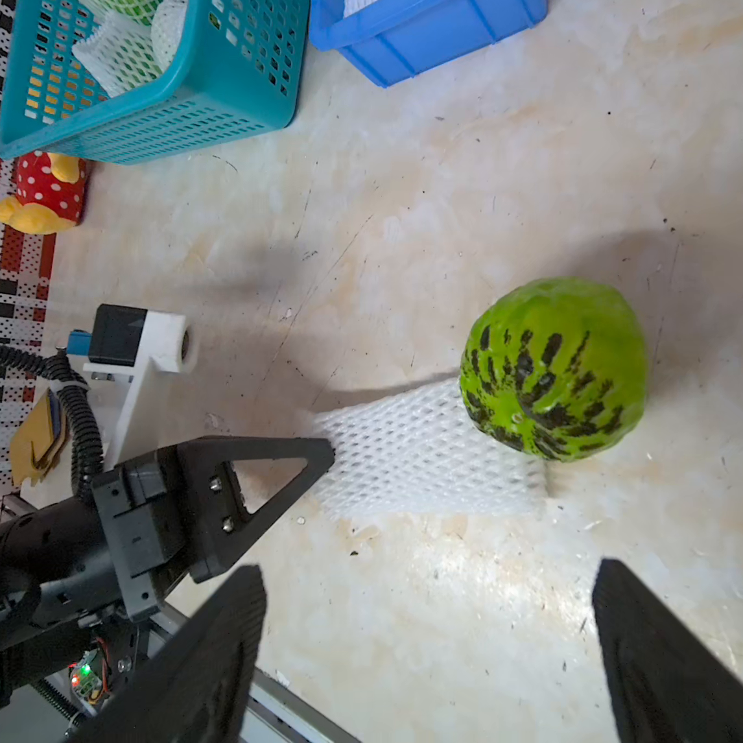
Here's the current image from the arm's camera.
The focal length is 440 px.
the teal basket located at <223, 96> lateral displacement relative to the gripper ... 0.136 meters left
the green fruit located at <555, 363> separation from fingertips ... 0.091 meters
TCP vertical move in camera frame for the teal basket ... up
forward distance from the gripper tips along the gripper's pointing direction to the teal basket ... 0.269 meters
